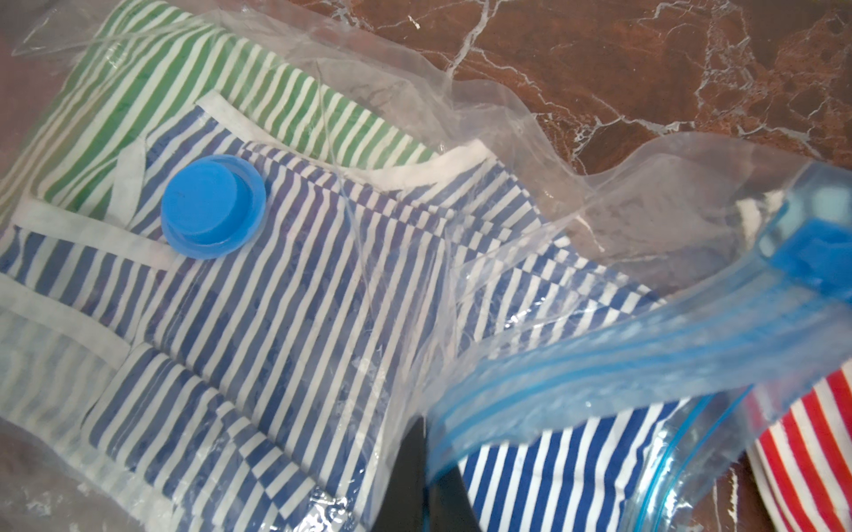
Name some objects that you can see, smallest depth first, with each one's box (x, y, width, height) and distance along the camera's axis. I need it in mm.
- blue striped shirt: [0, 107, 667, 422], 144 mm
- green striped shirt: [0, 0, 434, 219], 174 mm

